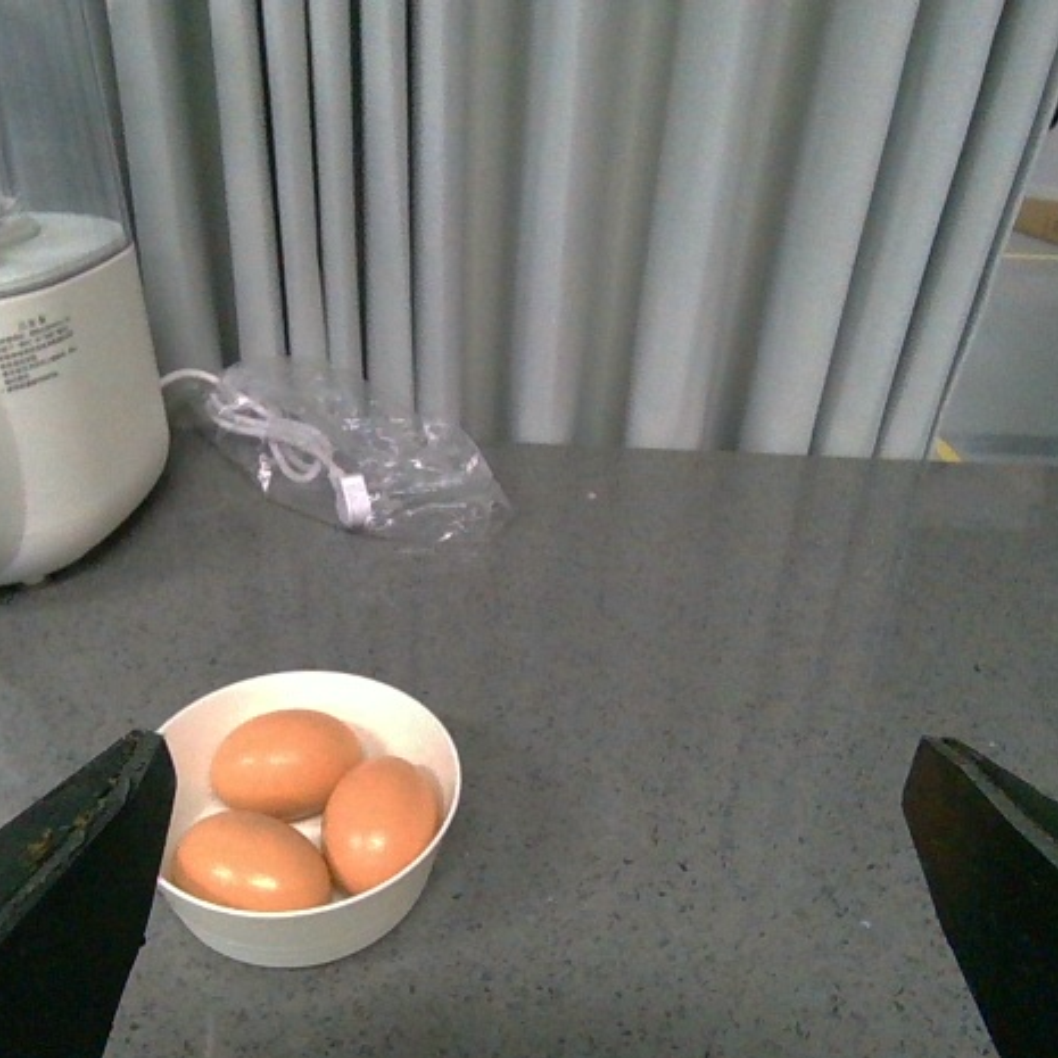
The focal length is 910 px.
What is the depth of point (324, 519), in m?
0.594
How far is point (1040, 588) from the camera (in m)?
0.537
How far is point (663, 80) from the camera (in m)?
0.612
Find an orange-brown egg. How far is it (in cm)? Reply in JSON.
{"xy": [244, 863], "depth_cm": 29.7}
